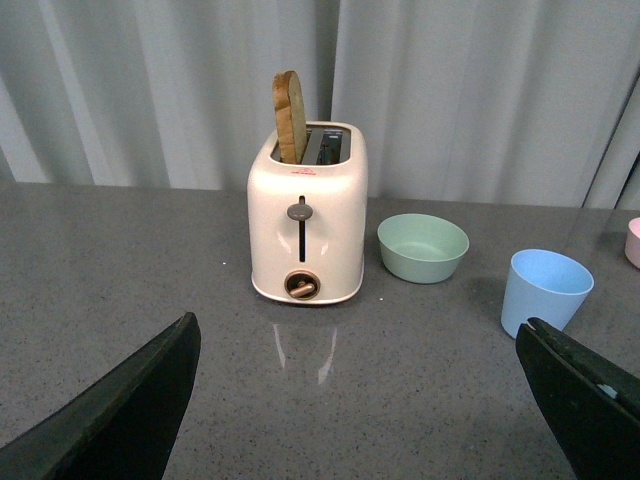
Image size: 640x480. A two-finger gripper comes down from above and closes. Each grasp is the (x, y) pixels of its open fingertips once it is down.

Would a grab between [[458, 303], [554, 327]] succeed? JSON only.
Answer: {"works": false, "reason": "slips"}

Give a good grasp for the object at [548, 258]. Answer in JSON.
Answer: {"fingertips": [[499, 277], [589, 309]]}

